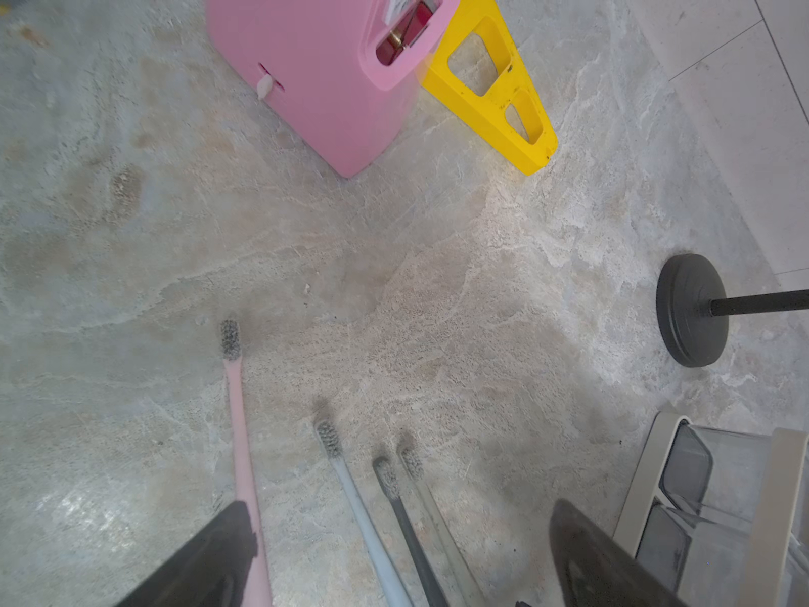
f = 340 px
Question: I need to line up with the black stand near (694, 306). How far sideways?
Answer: 29.5cm right

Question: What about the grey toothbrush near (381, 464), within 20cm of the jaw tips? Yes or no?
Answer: yes

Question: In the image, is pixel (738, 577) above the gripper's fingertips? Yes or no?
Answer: no

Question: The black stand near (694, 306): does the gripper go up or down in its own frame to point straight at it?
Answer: down

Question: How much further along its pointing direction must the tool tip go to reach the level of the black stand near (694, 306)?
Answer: about 24.6cm

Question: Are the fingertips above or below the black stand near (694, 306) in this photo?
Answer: below

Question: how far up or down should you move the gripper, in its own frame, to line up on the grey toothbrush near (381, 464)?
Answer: 7.8cm down

